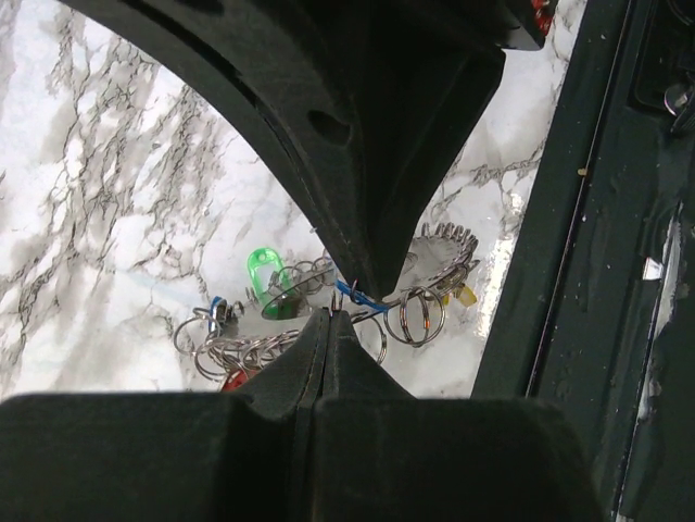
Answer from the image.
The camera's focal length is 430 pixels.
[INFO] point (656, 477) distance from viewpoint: 254 mm
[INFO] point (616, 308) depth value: 281 mm
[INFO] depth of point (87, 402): 34 mm
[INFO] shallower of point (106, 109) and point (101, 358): point (101, 358)
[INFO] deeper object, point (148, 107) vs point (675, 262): point (148, 107)
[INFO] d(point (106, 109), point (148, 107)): 33 mm
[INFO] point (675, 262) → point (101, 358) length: 393 mm
